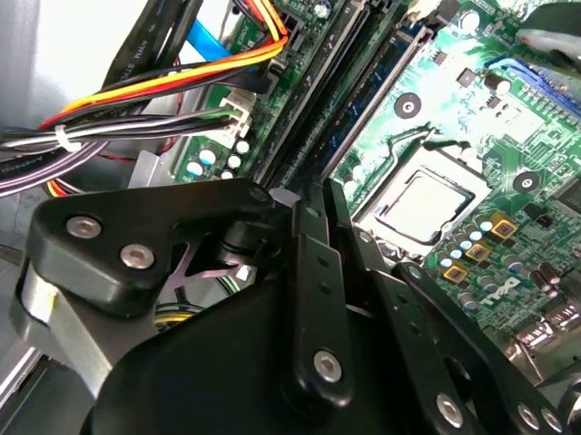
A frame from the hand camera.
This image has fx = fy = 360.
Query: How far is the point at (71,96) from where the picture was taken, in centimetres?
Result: 18.5 centimetres
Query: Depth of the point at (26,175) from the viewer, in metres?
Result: 0.124 metres
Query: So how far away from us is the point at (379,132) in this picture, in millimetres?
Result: 169 millimetres
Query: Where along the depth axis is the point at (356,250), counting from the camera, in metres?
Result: 0.116 metres
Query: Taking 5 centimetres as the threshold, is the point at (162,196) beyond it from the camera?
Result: Yes
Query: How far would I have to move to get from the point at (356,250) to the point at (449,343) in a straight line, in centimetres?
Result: 3.8 centimetres
